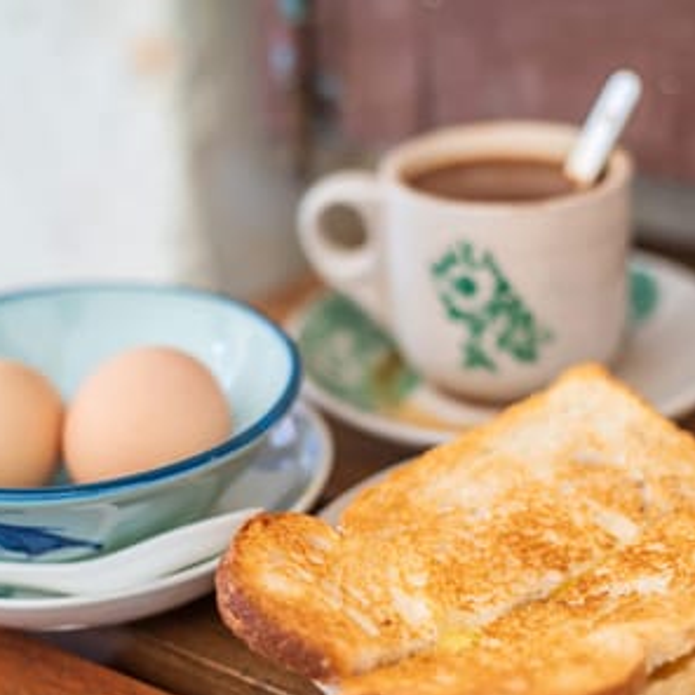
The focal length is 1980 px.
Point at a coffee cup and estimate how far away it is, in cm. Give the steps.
Position in the image: (482, 254)
Edge pixels: (297, 212), (625, 287)
Size in the image = √((625 - 297)² + (287 - 212)²) = 336 px
Physical size ≈ 10.0 cm
Depth = focal length · physical size / size in the image = 1980 · 10.0 / 336 = 58.9 cm
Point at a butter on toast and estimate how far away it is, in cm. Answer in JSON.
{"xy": [545, 574], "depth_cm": 46.3}
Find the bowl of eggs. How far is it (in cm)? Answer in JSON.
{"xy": [64, 414], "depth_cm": 53.4}
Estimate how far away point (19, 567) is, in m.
0.484
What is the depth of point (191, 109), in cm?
77.2
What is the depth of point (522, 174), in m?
0.611
